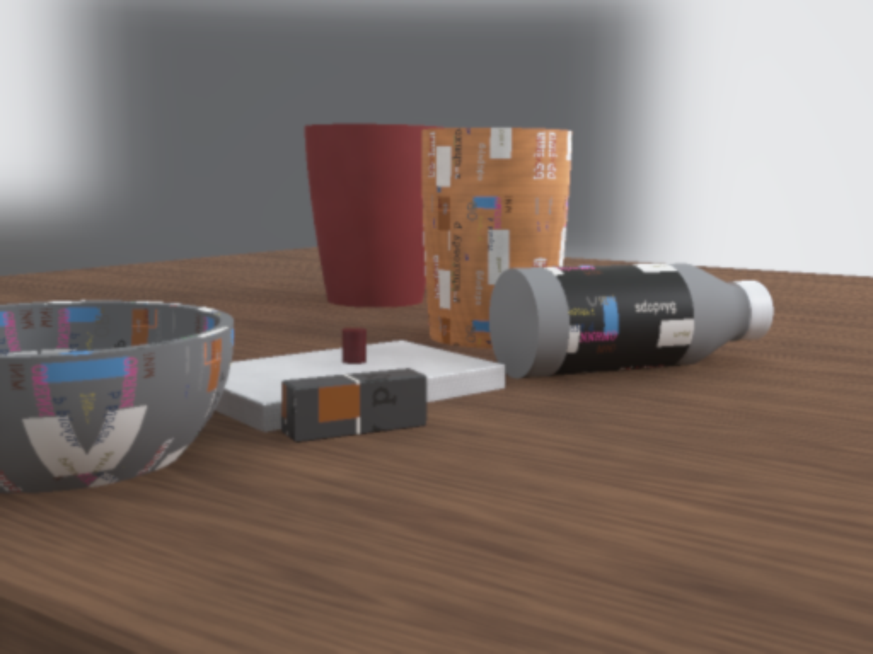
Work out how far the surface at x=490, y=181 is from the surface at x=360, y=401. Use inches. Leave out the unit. 7.4
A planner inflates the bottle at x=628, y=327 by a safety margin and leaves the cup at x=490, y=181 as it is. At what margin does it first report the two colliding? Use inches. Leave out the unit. 1.5
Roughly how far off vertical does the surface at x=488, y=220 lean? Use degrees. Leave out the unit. 2
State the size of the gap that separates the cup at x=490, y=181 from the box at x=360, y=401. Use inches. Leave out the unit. 5.8
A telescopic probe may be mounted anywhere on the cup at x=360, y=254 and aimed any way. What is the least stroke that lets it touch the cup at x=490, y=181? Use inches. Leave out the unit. 3.0
